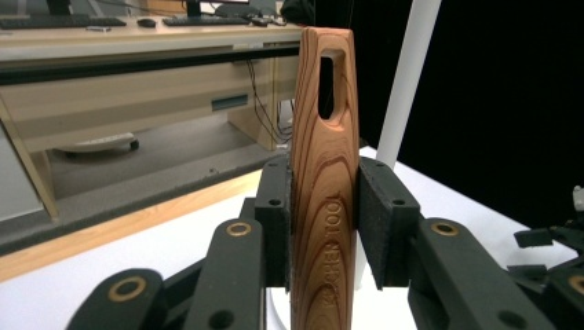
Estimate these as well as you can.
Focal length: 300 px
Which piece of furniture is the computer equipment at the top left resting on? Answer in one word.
Desk

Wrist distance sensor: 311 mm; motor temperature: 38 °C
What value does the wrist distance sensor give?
The wrist distance sensor reads 311 mm.

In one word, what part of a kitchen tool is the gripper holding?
Handle

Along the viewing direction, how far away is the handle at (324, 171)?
9.2 centimetres

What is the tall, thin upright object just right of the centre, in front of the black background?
It is a white pole.

